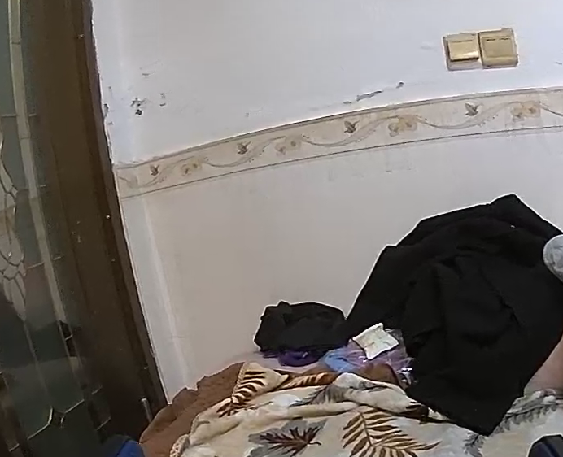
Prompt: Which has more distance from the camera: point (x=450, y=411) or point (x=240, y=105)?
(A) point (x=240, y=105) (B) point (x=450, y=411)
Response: A

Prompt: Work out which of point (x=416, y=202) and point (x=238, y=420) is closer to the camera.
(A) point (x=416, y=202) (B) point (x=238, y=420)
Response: B

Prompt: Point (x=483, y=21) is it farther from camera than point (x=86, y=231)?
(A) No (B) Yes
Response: A

